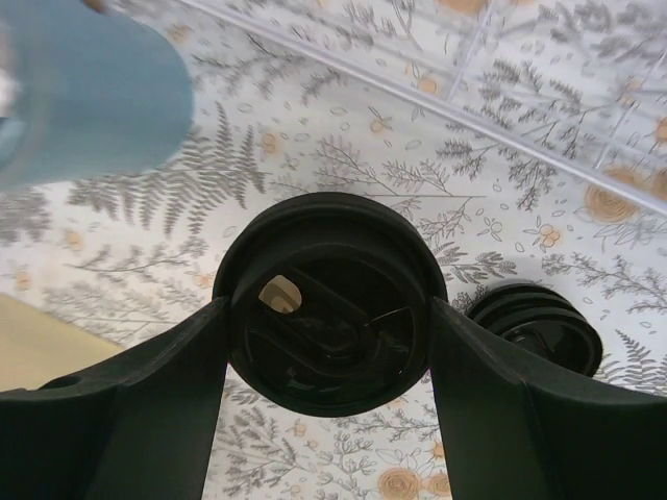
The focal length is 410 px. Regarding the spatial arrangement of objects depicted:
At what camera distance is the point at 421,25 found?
0.27 m

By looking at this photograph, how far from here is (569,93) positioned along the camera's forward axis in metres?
0.28

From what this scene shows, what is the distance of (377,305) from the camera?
139 mm

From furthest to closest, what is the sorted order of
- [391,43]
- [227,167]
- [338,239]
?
[227,167] → [391,43] → [338,239]

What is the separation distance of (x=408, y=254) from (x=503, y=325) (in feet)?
0.53

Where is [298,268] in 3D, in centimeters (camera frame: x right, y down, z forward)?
(-1.1, 0.4, 13.3)

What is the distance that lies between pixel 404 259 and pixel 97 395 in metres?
0.10

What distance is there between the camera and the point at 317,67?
0.924 feet

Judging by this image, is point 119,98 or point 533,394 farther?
point 119,98

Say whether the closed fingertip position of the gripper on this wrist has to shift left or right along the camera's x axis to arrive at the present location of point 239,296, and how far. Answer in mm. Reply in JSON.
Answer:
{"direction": "left", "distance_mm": 29}

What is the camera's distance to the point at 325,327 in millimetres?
144

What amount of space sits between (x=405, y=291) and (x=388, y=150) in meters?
0.18

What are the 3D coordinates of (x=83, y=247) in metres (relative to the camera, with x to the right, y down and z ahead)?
(-0.202, -0.006, 0.327)

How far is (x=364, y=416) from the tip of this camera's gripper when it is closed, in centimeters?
24.2

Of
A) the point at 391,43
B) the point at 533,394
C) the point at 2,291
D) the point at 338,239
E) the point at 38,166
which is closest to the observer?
the point at 533,394

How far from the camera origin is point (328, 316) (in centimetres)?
14.2

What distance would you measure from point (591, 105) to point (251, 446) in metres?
0.39

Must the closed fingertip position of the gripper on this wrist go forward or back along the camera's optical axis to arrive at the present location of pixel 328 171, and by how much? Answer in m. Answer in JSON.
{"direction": "forward", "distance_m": 0.151}

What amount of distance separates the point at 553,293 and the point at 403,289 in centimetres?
20.8

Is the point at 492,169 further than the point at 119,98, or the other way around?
the point at 492,169

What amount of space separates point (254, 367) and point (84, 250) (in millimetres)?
255

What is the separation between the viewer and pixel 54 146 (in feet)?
0.58

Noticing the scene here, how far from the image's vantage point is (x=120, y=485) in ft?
0.24

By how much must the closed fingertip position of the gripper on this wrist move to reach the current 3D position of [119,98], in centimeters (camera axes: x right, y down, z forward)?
(-10.8, -9.9, 5.8)

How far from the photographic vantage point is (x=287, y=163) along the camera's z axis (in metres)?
0.30

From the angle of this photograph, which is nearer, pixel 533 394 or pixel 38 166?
pixel 533 394

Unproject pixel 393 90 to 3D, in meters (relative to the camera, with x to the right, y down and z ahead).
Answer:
(0.041, -0.114, 0.283)
